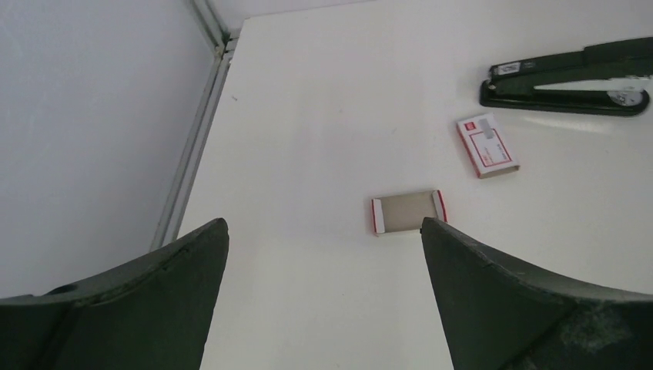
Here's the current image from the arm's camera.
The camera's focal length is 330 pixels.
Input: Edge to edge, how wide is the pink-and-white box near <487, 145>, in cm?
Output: 3.7 cm.
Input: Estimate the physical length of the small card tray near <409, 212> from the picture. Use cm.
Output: 7.0 cm.
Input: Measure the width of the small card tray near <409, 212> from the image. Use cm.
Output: 3.8 cm.
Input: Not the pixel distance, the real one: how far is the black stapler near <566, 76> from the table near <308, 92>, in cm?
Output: 28.6 cm.
